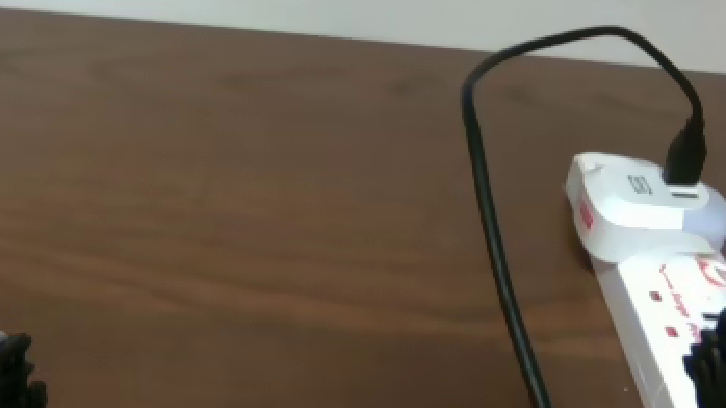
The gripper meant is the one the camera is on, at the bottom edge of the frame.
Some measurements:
hand lateral shift for the white adapter located at 647,200	6 inches to the right
the white adapter located at 647,200 distance from lens	13 inches
